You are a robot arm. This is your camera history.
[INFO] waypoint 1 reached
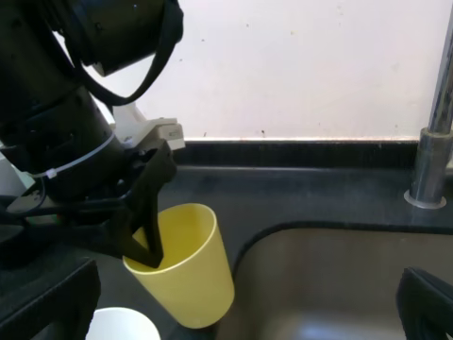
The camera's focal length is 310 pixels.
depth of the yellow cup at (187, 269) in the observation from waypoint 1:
21.4 centimetres
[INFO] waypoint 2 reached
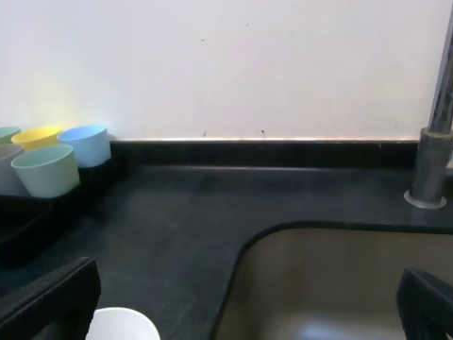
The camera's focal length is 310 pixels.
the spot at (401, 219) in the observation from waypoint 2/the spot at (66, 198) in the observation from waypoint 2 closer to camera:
The spot at (401, 219) in the observation from waypoint 2
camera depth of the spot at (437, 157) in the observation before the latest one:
33.7 centimetres
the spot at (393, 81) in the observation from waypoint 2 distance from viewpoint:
43.2 centimetres
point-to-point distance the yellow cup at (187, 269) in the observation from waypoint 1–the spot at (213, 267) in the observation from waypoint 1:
2.4 centimetres
